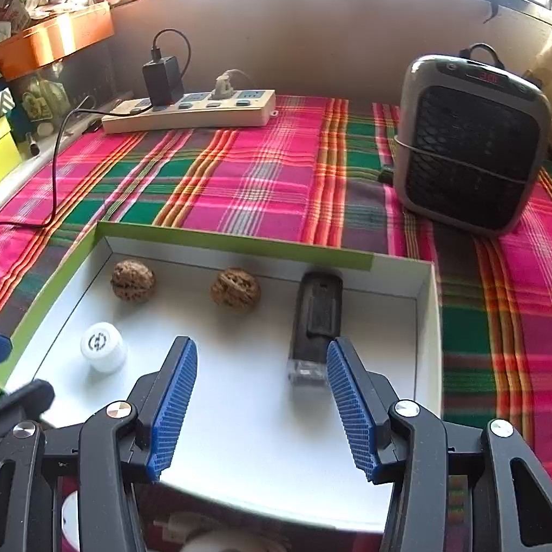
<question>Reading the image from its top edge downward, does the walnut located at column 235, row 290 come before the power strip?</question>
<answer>no</answer>
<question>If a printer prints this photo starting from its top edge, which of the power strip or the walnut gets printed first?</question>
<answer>the power strip</answer>
